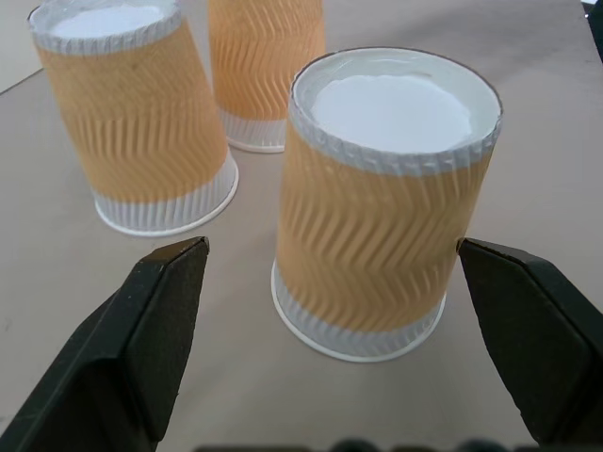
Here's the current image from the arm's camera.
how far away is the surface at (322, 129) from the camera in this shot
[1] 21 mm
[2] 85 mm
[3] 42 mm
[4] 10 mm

2

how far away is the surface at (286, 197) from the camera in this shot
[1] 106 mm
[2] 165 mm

1

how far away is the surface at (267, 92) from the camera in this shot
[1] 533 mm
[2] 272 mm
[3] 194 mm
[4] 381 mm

3

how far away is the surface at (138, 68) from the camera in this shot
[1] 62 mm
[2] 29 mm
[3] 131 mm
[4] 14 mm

3

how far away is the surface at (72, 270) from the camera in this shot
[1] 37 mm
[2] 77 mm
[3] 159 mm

3

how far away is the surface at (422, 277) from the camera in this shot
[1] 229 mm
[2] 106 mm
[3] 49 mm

2

